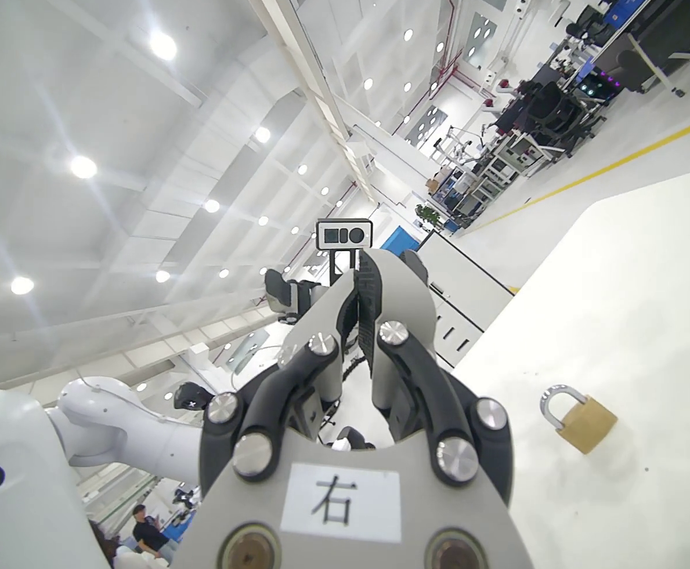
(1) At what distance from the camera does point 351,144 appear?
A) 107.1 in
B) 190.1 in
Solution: B)
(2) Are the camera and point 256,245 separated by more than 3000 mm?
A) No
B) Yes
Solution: B)
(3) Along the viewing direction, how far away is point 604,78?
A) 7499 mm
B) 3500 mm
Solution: B)
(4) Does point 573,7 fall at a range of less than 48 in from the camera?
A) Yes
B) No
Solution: B)
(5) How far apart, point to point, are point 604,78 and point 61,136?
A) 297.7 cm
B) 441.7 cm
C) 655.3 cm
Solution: C)
